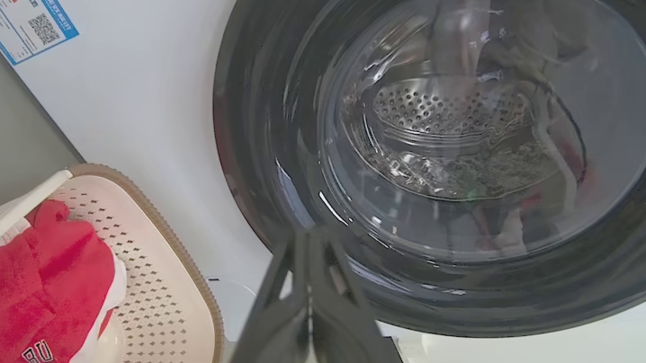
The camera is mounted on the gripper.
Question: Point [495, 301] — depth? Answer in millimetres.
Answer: 484 mm.

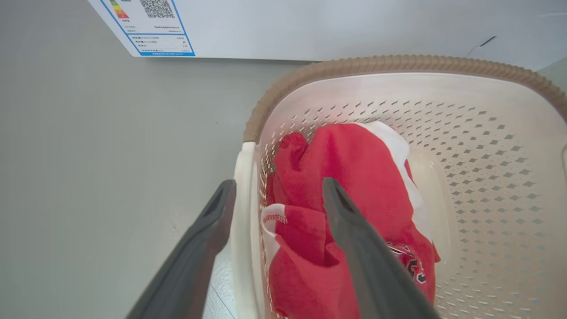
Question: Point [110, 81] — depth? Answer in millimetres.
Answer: 281 mm.

